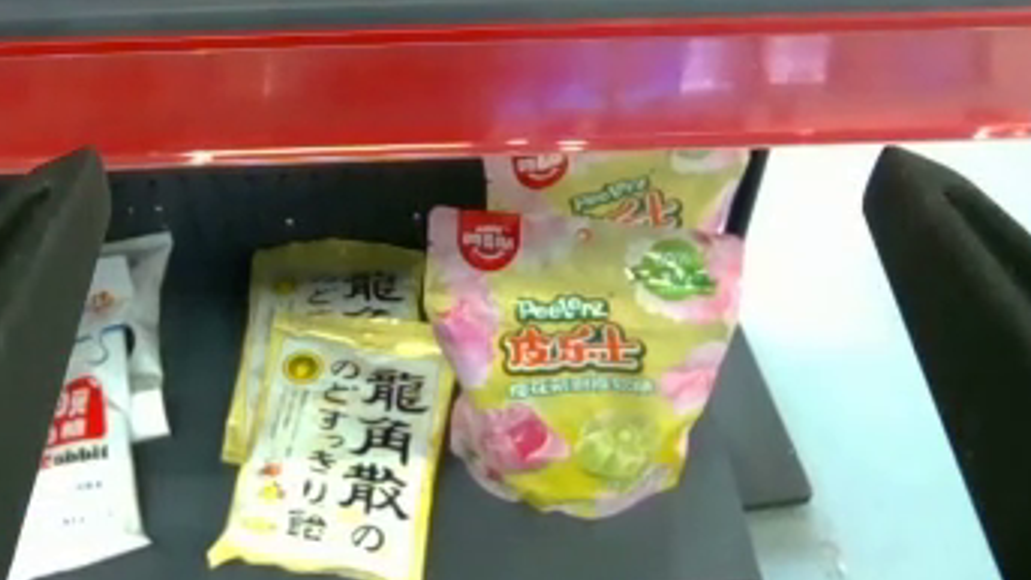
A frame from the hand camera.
Estimate the true distance between the yellow packet located at (368, 416) and the pale green bag located at (605, 350). Answer: 7.1 inches
How wide do my fingers need to spread to hold the yellow packet located at (368, 416)? Answer: 4.6 inches
When you look at this picture and think about how far things are from the camera, which would you say is nearer, the yellow packet located at (368, 416) or the pale green bag located at (605, 350)? Answer: the pale green bag
real length of the yellow packet located at (368, 416)? Answer: 6.8 inches
